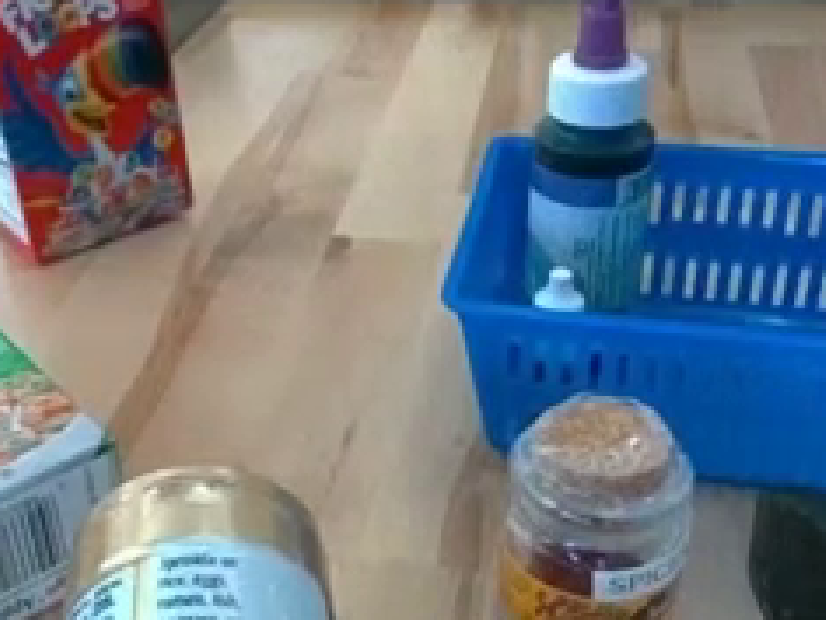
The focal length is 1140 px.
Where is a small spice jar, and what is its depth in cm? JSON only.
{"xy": [600, 541], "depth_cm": 27.8}
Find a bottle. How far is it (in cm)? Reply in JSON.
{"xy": [593, 162], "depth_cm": 37.9}
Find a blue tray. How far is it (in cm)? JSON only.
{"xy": [768, 299], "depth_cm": 42.8}
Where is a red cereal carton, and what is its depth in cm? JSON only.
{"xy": [61, 68], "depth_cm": 48.0}
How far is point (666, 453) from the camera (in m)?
0.279
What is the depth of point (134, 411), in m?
0.423
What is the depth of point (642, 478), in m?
0.275
